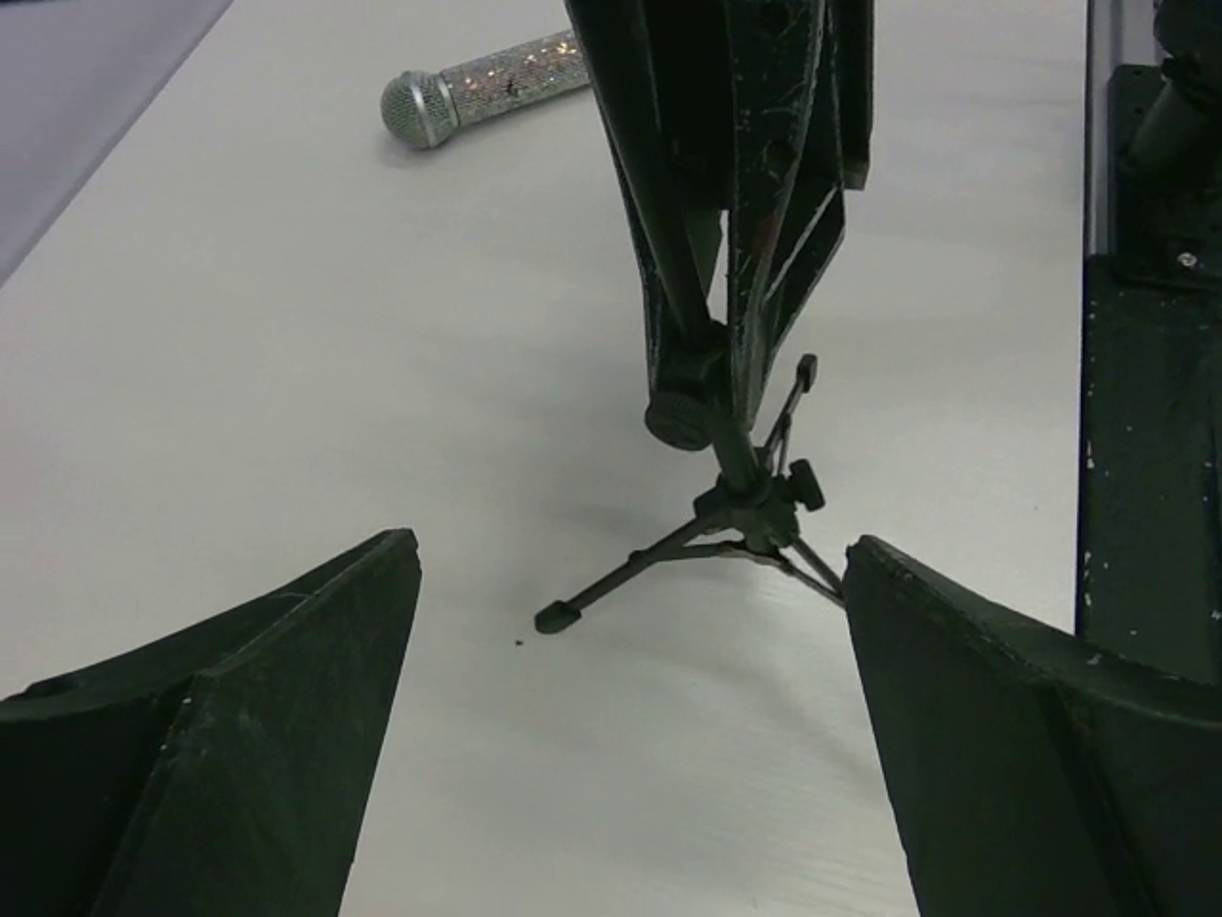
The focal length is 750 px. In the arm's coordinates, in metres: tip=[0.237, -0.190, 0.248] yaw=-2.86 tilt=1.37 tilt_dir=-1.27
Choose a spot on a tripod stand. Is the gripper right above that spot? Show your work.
Tripod stand: pixel (757, 495)
Where the gripper would land: (683, 735)
Offset right in the picture: about 0.036 m
Offset up in the picture: about 0.071 m
Picture right, in the arm's axes = (cos(yaw), sin(yaw)) = (cos(-2.86), sin(-2.86)) = (-0.961, -0.278)
Picture up, in the arm's axes = (-sin(yaw), cos(yaw)) = (0.278, -0.961)
Move = offset right * picture right + offset up * picture up = 0.036 * (-0.961, -0.278) + 0.071 * (0.278, -0.961) = (-0.015, -0.078) m
Goal = tip + move = (0.237, -0.190) + (-0.015, -0.078) = (0.222, -0.268) m
Length of the move = sqrt((-0.015)^2 + (-0.078)^2) = 0.079 m
Lined up (within 0.02 m)? 0.079 >= 0.02, so no
